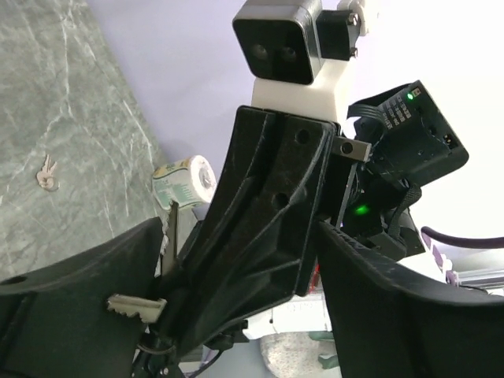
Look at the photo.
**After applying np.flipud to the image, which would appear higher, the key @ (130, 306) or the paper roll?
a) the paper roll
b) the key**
b

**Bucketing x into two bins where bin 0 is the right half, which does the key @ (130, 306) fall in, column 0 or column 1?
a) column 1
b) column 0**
a

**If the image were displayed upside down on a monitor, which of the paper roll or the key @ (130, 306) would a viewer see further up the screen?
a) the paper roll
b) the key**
b

